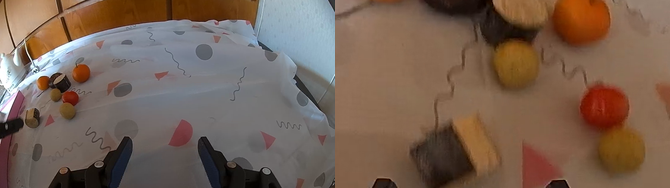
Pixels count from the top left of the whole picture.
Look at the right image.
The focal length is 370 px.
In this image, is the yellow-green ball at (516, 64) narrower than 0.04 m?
Yes.
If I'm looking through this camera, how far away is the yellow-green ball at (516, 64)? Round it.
Depth: 0.19 m.
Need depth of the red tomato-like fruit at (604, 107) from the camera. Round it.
Roughly 0.19 m from the viewpoint.
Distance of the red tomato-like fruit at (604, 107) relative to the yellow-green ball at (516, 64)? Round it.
The distance is about 0.06 m.
